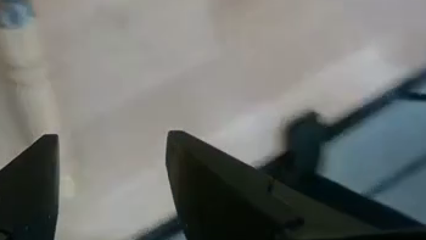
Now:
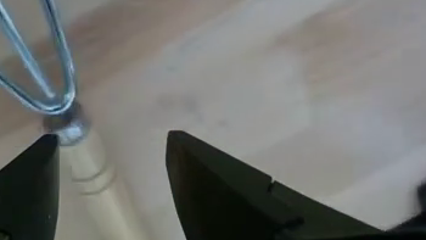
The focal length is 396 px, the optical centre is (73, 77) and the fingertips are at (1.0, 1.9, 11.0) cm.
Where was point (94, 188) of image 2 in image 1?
[29, 77]
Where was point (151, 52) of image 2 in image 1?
out of view
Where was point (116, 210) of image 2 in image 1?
[48, 107]
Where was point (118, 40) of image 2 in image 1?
out of view
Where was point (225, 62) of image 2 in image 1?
out of view
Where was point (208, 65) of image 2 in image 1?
out of view
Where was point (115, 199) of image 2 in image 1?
[49, 96]
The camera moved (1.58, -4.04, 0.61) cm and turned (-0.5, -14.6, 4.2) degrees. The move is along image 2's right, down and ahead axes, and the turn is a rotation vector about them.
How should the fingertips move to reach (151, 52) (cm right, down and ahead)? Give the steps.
Same point in image 1: out of view, so can't triangulate
Depth: about 15.0 cm
Right of the camera = (x - centre x) * depth / focal length = (151 - 73) * 15.0 / 396 = 3.0 cm
Down from the camera = (y - centre y) * depth / focal length = (52 - 77) * 15.0 / 396 = -0.9 cm
From the fingertips = (right, down, depth) - fingertips = (3.0, -0.9, 15.0) - (1.0, 1.9, 11.0) = (2.0, -2.8, 4.0) cm
Is that point where the fingertips would close? no
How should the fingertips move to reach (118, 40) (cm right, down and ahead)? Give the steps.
Same point in image 1: out of view, so can't triangulate
Depth: about 14.6 cm
Right of the camera = (x - centre x) * depth / focal length = (118 - 73) * 14.6 / 396 = 1.7 cm
Down from the camera = (y - centre y) * depth / focal length = (40 - 77) * 14.6 / 396 = -1.4 cm
From the fingertips = (right, down, depth) - fingertips = (1.7, -1.4, 14.6) - (1.0, 1.9, 11.0) = (0.7, -3.3, 3.6) cm
Is that point where the fingertips would close? no
